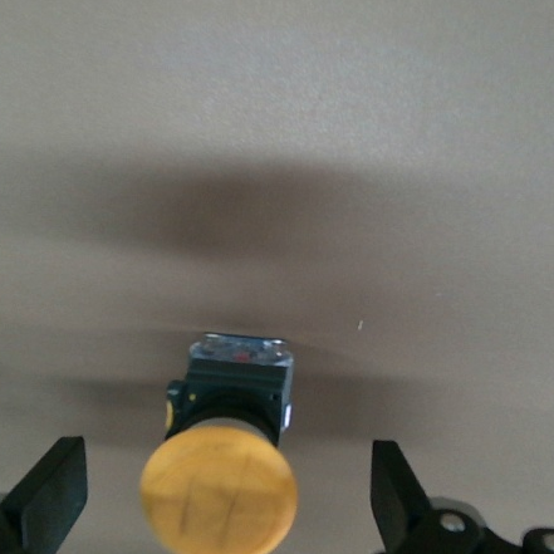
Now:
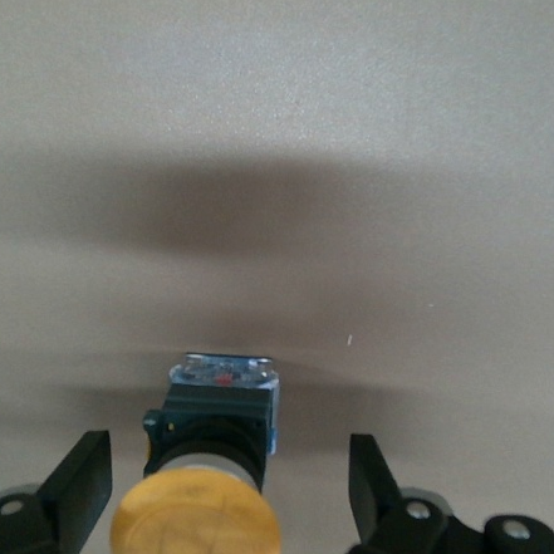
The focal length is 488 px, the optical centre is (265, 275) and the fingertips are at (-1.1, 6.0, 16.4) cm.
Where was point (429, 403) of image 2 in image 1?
[434, 389]
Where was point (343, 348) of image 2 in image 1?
[354, 333]
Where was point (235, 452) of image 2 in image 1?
[253, 418]
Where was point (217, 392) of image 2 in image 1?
[236, 367]
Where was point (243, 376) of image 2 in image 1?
[259, 354]
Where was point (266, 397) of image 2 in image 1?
[282, 374]
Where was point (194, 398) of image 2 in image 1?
[214, 372]
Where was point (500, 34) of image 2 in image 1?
[513, 40]
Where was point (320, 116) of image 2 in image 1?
[341, 111]
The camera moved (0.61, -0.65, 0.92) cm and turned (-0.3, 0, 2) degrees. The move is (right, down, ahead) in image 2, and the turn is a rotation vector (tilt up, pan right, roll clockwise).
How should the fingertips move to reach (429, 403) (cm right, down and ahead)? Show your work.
Same point in image 1: (434, 389)
Lens distortion: small
Corrected for the turn = (434, 389) rotated by (0.3, 0, -2) degrees = (438, 380)
Shift in y = 380 − 403 = -23 px
Pixels from centre = 380 − 275 = 105 px
Depth = (focal length × move down − pixels from centre × move ahead) ÷ shift = (488 × (-0.65) − 105 × 0.92) ÷ (-23) = (-317.2 − 96.6) ÷ (-23) = -413.8 ÷ (-23) = 18.0 cm
Right of the camera = (x − centre x) × depth ÷ focal length = (429 − 265) × 18.0 ÷ 488 = 6.0 cm
Down from the camera = (y − centre y) × depth ÷ focal length = (403 − 275) × 18.0 ÷ 488 = 4.7 cm
From the fingertips = (right, down, depth) − fingertips = (6.0, 4.7, 18.0) − (-1.1, 6.0, 16.4) = (7.1, -1.3, 1.6) cm
If I closed now, would that point be between the fingertips? no
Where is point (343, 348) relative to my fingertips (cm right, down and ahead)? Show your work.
Same point in image 1: (354, 333)
Lens distortion: small
Corrected for the turn = (354, 333) rotated by (0.3, 0, -2) degrees = (356, 327)
Shift in y = 327 − 348 = -21 px
Pixels from centre = 327 − 275 = 52 px
Depth = (focal length × move down − pixels from centre × move ahead) ÷ shift = (488 × (-0.65) − 52 × 0.92) ÷ (-21) = (-317.2 − 47.84) ÷ (-21) = -365.04 ÷ (-21) = 17.4 cm
Right of the camera = (x − centre x) × depth ÷ focal length = (343 − 265) × 17.4 ÷ 488 = 2.8 cm
Down from the camera = (y − centre y) × depth ÷ focal length = (348 − 275) × 17.4 ÷ 488 = 2.6 cm
From the fingertips = (right, down, depth) − fingertips = (2.8, 2.6, 17.4) − (-1.1, 6.0, 16.4) = (3.9, -3.4, 1.0) cm
If I closed now, would that point be between the fingertips? no
